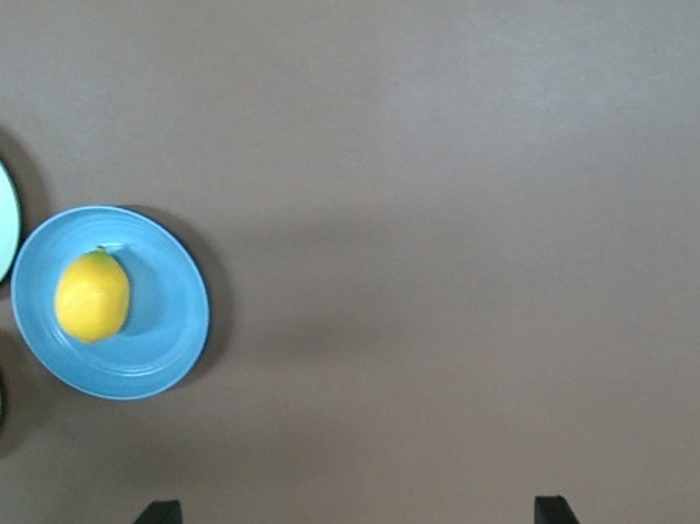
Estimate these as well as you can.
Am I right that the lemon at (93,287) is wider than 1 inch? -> yes
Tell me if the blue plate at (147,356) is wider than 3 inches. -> yes
